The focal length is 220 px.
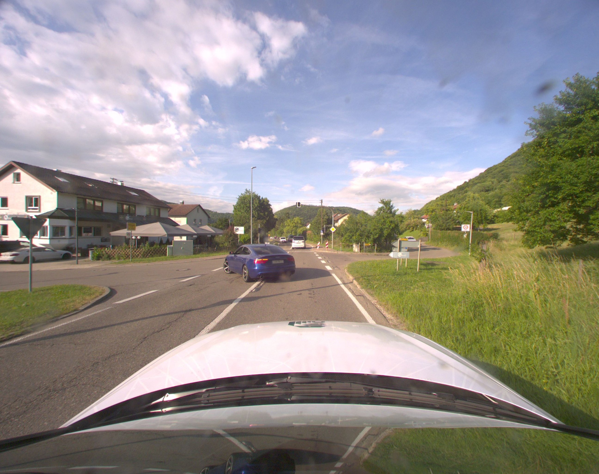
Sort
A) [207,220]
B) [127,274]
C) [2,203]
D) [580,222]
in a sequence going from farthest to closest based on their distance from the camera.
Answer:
[207,220] → [2,203] → [127,274] → [580,222]

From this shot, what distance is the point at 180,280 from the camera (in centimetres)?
929

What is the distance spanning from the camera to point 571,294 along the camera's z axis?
4.64 m

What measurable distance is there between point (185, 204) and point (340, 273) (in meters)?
52.9

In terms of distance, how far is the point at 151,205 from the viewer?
35.5m

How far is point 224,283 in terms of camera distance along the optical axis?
8.06 metres

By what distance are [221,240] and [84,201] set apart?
15963 millimetres

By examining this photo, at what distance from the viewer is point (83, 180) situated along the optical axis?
30132mm

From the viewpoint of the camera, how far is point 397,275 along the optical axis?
370 inches

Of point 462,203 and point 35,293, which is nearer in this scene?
point 35,293

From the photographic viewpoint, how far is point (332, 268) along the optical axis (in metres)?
11.6

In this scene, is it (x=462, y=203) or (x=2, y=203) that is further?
(x=462, y=203)

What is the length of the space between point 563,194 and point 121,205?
43.6m

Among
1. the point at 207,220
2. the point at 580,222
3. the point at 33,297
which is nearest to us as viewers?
the point at 33,297

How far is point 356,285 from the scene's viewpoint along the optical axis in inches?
290

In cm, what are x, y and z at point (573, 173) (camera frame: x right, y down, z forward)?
(971, -221, 806)

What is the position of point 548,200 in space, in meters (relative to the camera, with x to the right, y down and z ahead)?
(10.08, -1.42, 9.21)

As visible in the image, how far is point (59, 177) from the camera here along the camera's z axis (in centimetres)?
2709

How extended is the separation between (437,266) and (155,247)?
2464 cm

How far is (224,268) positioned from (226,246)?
18699mm

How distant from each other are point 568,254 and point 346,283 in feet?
46.8

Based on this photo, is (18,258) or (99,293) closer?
(99,293)

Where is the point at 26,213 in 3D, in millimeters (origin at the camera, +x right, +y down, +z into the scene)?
(-30243, -2350, 24488)
